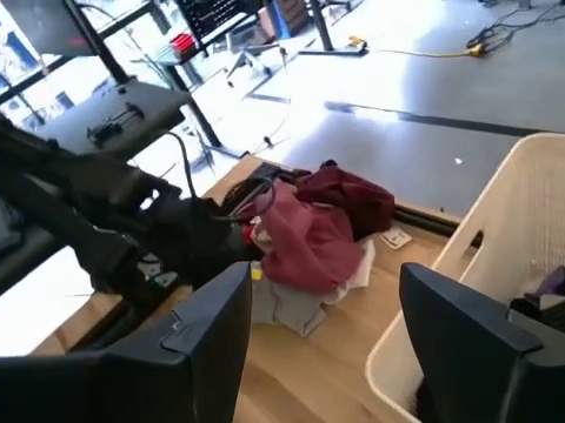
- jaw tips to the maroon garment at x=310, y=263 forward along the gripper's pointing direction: 38cm
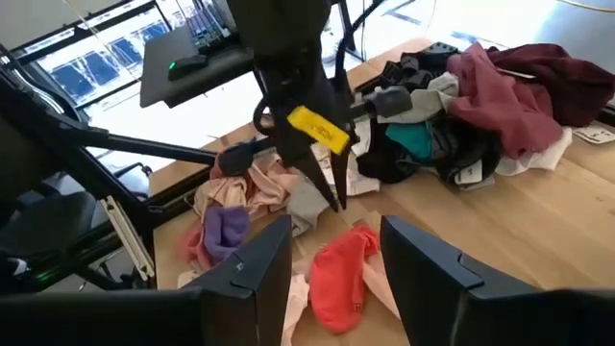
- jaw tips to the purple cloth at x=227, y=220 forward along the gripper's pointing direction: 33cm
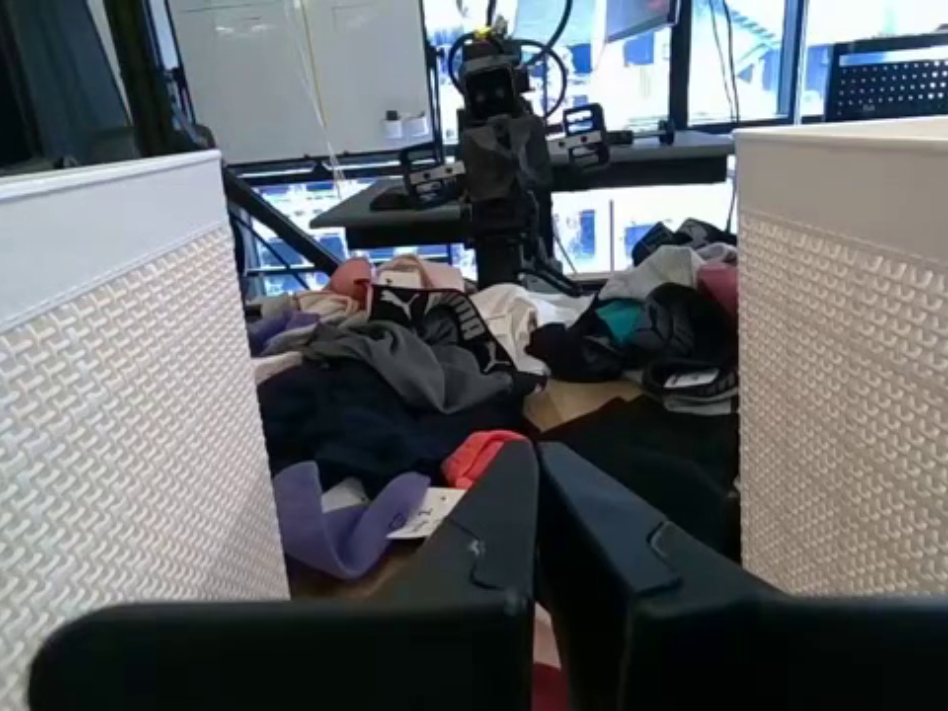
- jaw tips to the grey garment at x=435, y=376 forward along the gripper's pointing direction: 36cm
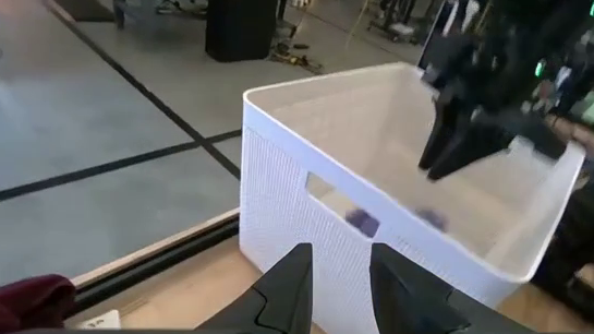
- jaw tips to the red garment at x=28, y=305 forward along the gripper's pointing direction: 14cm
